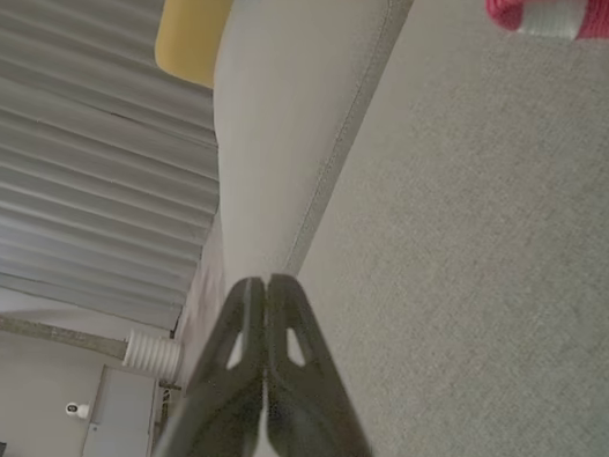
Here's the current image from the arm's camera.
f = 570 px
between point (128, 294) and point (433, 46) which is further from camera
Answer: Point (128, 294), I'd say.
Which object lies further away from the lens, point (338, 278) or point (570, 194)?
Answer: Point (338, 278), it's more distant.
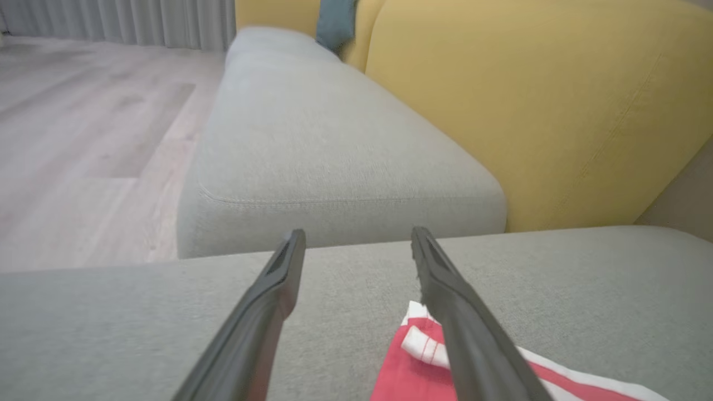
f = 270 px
between point (341, 126) and point (260, 34) which is further from camera
Answer: Point (260, 34), I'd say.
Which object lies further away from the lens, the yellow backrest at pixel (535, 111) or point (311, 327)?
Answer: The yellow backrest at pixel (535, 111), it's more distant.
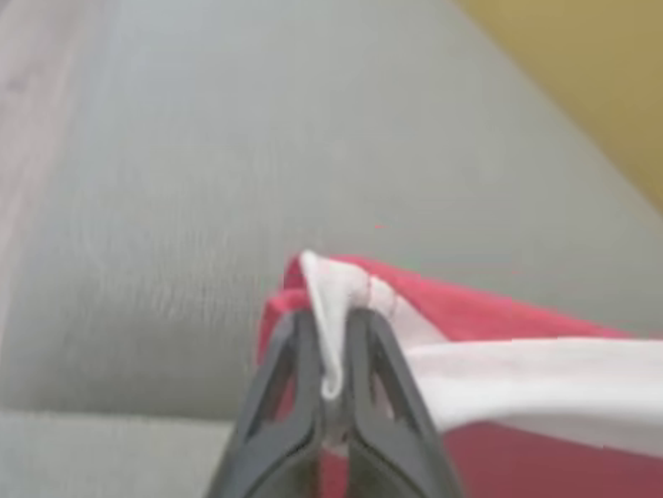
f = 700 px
between point (238, 83) and point (556, 123) which is further from camera
Answer: Point (556, 123), I'd say.
Which object lies further away from the lens, point (130, 330) or point (81, 149)?
Answer: Point (81, 149), it's more distant.
